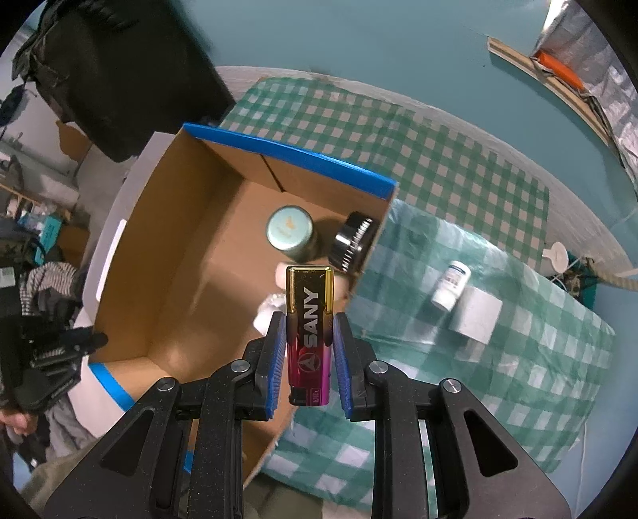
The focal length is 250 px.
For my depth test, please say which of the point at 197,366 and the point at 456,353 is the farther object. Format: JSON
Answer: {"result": "point at 197,366"}
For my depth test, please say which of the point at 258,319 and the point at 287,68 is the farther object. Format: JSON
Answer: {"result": "point at 287,68"}
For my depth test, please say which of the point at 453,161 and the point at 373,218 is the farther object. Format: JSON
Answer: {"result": "point at 453,161"}
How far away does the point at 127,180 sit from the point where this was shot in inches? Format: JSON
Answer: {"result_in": 14.1}
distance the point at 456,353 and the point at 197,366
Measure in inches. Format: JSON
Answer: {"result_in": 12.2}
